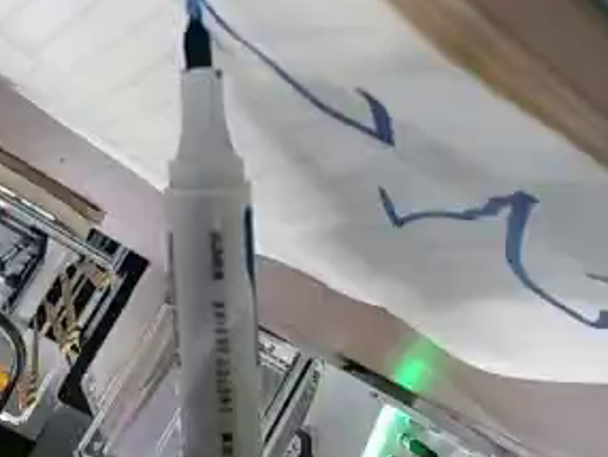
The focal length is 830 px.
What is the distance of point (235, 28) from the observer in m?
0.118

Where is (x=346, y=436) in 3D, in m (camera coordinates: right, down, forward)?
(0.046, 0.228, 0.914)

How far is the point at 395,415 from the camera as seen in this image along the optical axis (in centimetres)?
89.7

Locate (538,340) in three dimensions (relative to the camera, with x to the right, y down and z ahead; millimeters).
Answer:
(56, 27, 199)

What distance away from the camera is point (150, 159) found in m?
0.256

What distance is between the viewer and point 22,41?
0.191 m

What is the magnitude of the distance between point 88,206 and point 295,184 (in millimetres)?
675

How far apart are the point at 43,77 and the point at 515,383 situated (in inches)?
9.80

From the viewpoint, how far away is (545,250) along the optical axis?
13.9 centimetres

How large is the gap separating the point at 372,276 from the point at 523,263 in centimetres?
8.1

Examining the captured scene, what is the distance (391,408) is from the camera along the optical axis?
2.949 feet

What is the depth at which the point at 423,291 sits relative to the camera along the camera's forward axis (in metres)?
0.214

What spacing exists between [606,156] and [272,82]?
5.5 centimetres

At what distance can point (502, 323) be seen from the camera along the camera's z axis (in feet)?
0.659

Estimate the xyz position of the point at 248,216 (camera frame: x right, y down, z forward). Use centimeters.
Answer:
(-0.9, -0.2, 13.5)

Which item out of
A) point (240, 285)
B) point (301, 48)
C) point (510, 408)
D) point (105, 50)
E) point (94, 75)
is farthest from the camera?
point (510, 408)

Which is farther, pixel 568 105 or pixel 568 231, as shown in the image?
pixel 568 231

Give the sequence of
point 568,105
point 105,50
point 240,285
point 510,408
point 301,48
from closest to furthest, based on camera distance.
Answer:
1. point 568,105
2. point 301,48
3. point 240,285
4. point 105,50
5. point 510,408

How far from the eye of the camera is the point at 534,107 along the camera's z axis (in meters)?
0.095

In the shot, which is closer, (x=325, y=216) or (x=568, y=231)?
(x=568, y=231)

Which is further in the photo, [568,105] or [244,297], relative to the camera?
[244,297]

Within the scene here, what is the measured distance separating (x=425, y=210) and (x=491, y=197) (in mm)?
24

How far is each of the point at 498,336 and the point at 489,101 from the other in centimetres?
12.6
